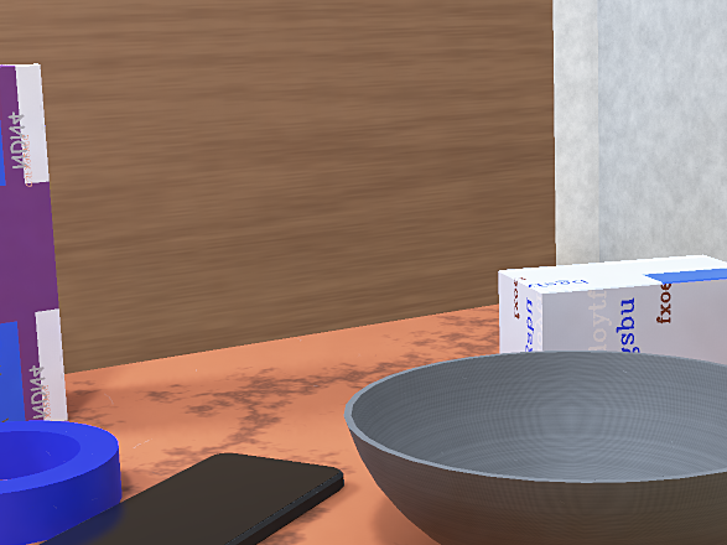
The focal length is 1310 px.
> how far apart the bowl seen at (583,440) and the phone seen at (185,522)
Roughly is fine.
182 mm
> Farther one, the bowl seen at (583,440) or point (47,396)?
point (47,396)
> what depth is the phone seen at (185,522) at
Roughly is fine.
550 mm
